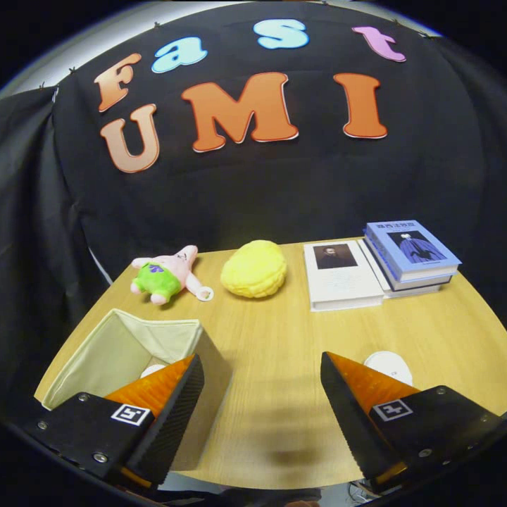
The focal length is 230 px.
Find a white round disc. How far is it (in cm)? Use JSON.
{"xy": [389, 365], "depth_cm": 28.5}
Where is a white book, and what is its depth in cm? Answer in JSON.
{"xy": [340, 276], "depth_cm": 51.5}
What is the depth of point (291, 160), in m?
0.686
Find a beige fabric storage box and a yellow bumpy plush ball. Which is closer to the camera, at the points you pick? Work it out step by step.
Beige fabric storage box: at (134, 345), depth ≈ 36.7 cm
Yellow bumpy plush ball: at (254, 268), depth ≈ 50.5 cm
Compare the depths: 36.7 < 50.5
Closer to the camera: beige fabric storage box
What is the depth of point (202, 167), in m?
0.724
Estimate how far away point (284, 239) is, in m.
0.852
